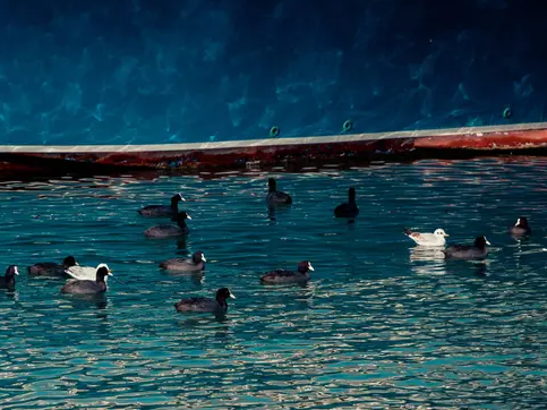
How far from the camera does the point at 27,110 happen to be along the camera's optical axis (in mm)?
48741

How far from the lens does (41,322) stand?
26.7m

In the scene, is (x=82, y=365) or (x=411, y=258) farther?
(x=411, y=258)

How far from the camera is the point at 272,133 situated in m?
50.0

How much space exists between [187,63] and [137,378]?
28.0 meters

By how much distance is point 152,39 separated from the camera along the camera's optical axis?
49.2m

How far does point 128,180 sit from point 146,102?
2992mm

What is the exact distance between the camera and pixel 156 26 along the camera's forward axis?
4920 cm

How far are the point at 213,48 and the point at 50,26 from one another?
5091 millimetres

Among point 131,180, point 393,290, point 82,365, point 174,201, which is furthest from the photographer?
point 131,180

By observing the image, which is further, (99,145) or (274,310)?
(99,145)

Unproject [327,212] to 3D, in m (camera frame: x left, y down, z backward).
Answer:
(-1.39, 0.19, -40.57)

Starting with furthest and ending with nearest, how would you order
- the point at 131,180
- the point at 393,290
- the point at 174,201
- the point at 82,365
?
1. the point at 131,180
2. the point at 174,201
3. the point at 393,290
4. the point at 82,365

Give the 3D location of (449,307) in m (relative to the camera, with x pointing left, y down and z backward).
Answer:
(-3.02, 1.76, -27.38)

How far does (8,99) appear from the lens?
160 feet

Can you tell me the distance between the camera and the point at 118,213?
134ft

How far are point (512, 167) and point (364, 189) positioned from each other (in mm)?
6667

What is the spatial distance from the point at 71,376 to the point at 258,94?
91.7 feet

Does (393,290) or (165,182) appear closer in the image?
(393,290)

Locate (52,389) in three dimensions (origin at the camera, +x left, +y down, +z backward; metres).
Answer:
(3.05, 2.54, -21.96)

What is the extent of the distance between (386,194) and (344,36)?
28.0ft

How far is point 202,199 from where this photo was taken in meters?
43.5

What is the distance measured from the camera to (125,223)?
128 ft
